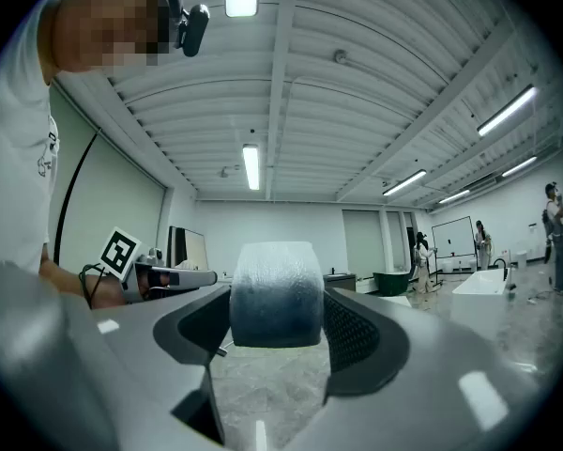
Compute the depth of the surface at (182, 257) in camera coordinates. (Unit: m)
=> 1.193 metres
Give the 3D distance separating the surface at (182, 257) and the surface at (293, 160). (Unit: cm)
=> 136.0 centimetres
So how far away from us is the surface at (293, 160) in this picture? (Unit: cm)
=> 112.1 centimetres
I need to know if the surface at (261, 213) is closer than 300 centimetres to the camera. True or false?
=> True
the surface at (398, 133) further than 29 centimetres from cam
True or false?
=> True
